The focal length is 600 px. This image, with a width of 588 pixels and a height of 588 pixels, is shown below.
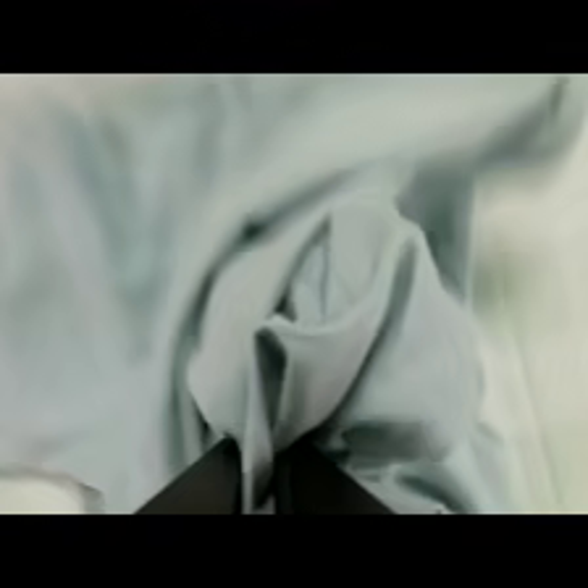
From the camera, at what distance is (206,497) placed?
5.43 inches

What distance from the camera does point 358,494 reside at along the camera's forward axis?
0.461 feet
